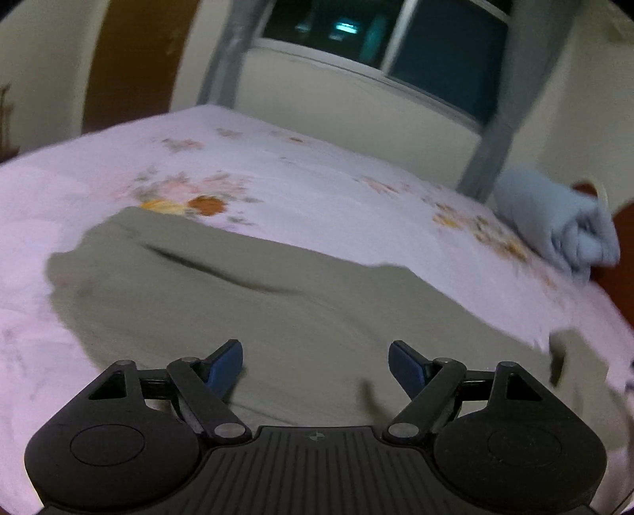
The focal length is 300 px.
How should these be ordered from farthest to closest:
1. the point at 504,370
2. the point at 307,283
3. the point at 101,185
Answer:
the point at 101,185 → the point at 307,283 → the point at 504,370

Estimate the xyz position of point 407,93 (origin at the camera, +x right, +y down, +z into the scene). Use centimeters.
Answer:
(53.9, -108.8, 147.7)

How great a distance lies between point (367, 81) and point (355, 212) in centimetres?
138.6

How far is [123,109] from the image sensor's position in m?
1.467

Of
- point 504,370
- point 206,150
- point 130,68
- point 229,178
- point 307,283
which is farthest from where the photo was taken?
point 130,68

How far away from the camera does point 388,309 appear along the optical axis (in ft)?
0.937

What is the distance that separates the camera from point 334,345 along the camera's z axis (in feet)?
0.736

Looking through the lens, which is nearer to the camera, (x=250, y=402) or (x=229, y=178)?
(x=250, y=402)

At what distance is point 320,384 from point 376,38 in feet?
6.293

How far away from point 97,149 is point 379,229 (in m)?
0.569

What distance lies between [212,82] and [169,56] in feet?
1.520

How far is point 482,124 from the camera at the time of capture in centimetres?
154.4

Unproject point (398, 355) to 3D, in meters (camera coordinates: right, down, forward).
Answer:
(0.038, 0.037, 0.130)

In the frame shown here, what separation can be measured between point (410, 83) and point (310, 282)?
5.835 feet

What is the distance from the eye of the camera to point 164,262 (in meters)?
0.216

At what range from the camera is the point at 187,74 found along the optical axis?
1.373 meters

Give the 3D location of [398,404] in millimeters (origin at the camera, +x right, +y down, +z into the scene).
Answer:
(60, 94, 198)

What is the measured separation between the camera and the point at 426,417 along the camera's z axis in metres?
0.067

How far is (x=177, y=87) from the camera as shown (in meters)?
1.424

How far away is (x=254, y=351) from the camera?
0.640 feet

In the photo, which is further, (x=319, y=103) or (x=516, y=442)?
(x=319, y=103)

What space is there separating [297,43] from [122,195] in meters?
1.642

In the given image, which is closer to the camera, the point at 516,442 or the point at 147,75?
the point at 516,442
